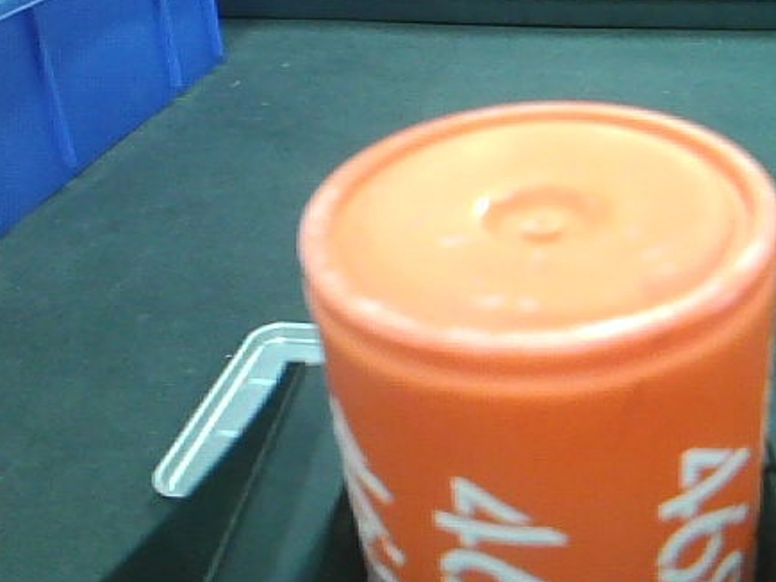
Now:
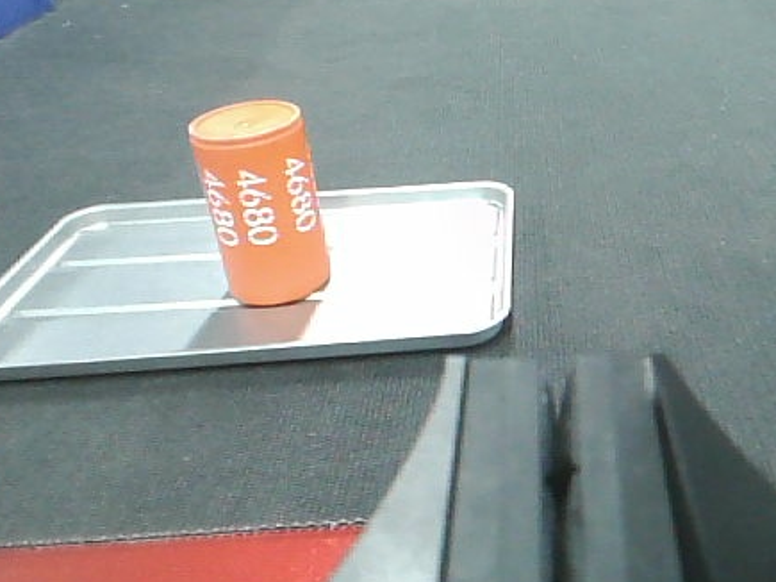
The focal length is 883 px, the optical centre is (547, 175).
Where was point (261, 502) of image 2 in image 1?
out of view
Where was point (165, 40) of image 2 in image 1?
[321, 114]
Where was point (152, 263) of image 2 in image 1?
hidden
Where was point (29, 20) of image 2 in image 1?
[205, 76]
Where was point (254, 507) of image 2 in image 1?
out of view
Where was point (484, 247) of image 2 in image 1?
hidden
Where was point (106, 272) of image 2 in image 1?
hidden
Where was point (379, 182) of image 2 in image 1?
hidden
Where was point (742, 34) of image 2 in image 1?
out of view
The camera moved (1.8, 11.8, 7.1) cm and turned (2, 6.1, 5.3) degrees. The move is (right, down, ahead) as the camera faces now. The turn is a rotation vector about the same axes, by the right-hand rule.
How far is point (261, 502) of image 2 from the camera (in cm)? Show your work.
Same point in image 1: out of view, so can't triangulate
Depth by eye: about 29.1 cm
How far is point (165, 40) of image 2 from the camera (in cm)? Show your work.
Same point in image 1: (321, 114)
Lens distortion: small
Without the rotation = (321, 114) rotated by (-2, -6.1, -5.3) degrees = (215, 170)
Parallax in y = 170 - 40 = 130 px
Pixels from centre = 170 - 175 = -5 px
Depth = (focal length * move down - pixels from centre * move ahead) / parallax = (883 * 11.8 - (-5) * 7.1) / 130 = (10419.4 - (-35.5)) / 130 = 10454.9 / 130 = 80.4 cm
